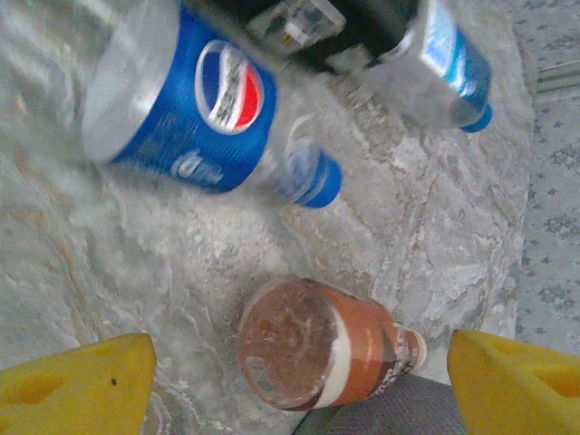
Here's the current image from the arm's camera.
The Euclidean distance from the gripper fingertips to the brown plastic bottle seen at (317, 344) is 2in.
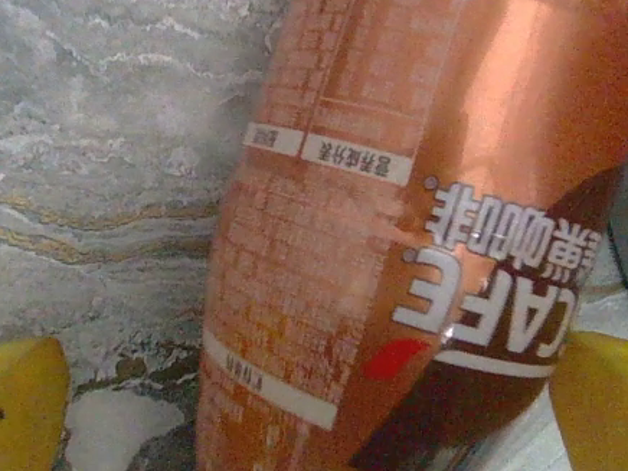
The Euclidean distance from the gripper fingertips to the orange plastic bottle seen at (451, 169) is 2in.
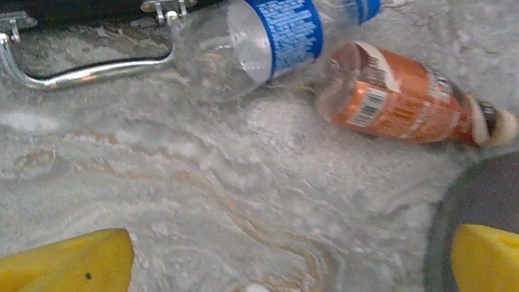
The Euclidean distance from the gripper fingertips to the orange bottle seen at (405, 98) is 6in.
